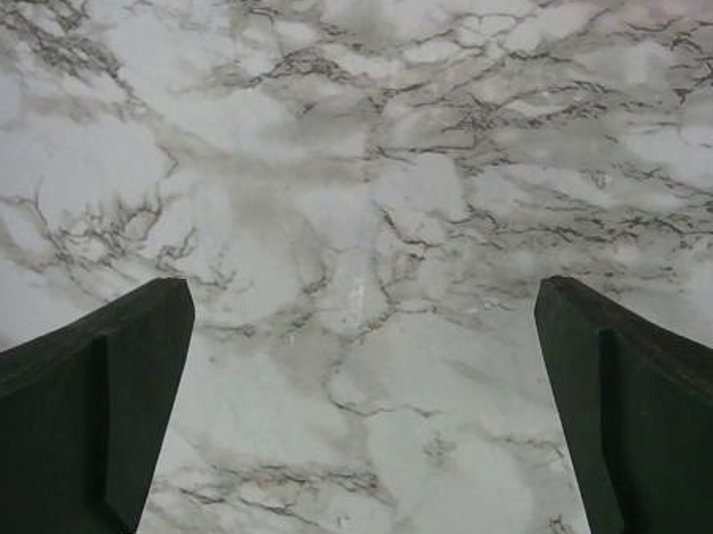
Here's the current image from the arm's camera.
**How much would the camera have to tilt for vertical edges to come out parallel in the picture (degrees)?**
About 62 deg.

